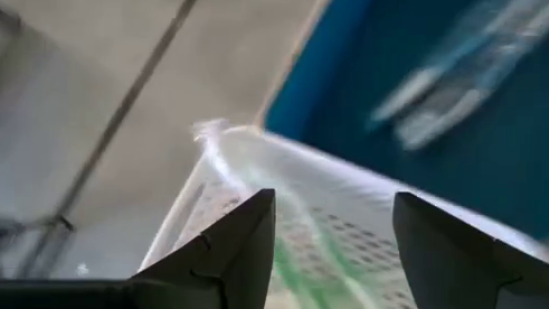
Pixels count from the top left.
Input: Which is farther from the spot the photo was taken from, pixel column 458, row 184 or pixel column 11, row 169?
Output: pixel column 11, row 169
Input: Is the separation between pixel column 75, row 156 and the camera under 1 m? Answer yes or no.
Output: No.
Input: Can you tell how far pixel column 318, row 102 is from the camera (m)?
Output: 0.29
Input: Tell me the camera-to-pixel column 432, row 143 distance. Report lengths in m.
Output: 0.26
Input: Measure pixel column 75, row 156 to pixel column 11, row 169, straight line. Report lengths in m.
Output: 0.43
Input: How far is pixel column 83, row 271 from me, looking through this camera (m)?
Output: 1.48
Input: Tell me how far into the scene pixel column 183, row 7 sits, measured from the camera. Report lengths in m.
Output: 1.82
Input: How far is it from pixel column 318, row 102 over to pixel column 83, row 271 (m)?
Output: 1.51
